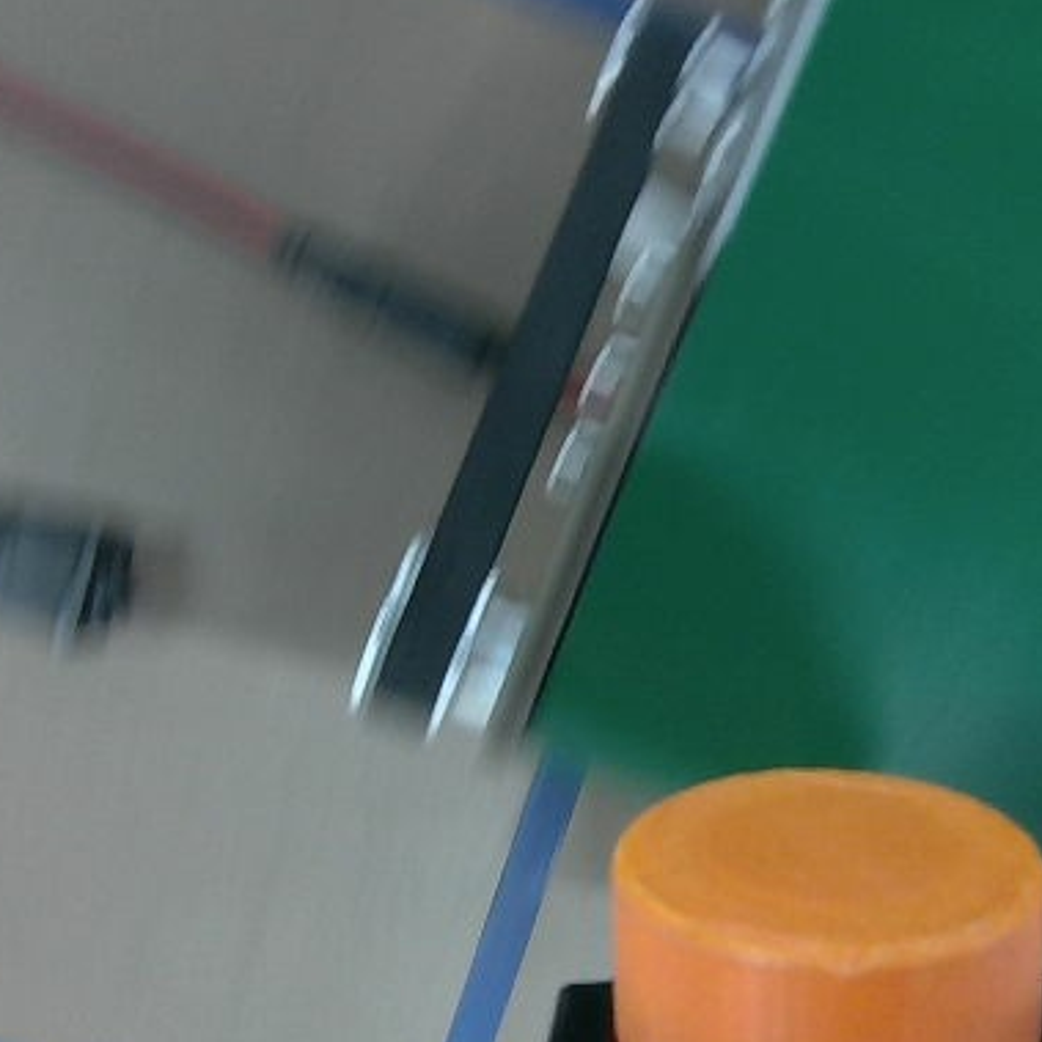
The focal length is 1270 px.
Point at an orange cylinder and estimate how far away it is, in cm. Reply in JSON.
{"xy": [831, 933], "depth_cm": 11.9}
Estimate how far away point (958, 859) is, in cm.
13.4
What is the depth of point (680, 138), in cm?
22.0
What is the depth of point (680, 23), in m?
0.222
